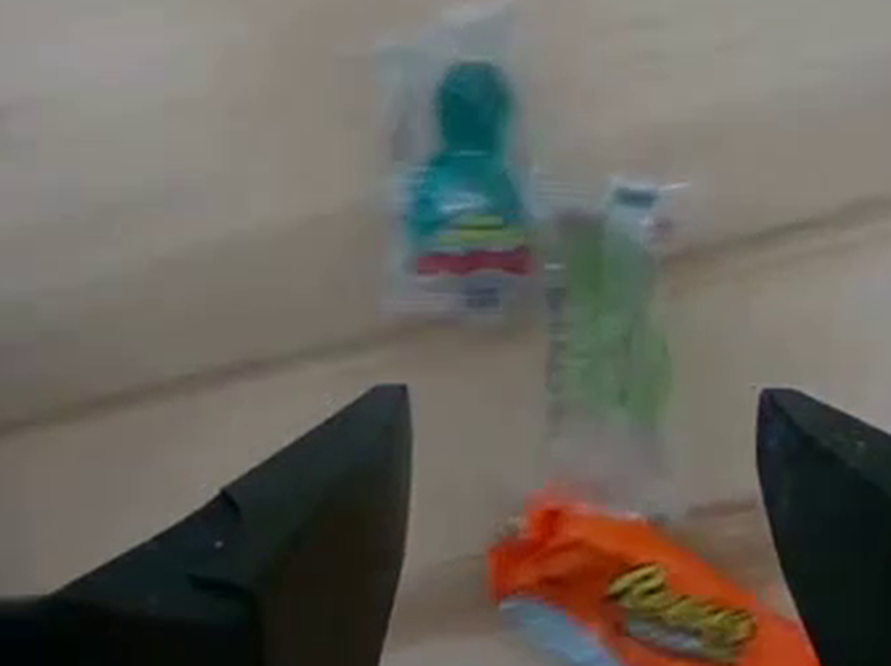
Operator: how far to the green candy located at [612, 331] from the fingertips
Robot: Roughly 0.088 metres.
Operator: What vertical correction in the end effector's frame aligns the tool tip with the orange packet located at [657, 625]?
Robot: The gripper should go 0.078 metres down.
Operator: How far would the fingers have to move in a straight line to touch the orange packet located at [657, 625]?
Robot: It measures 0.095 metres.
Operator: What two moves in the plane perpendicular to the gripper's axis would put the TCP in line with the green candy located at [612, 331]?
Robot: Move the gripper 0.013 metres right and 0.024 metres down.
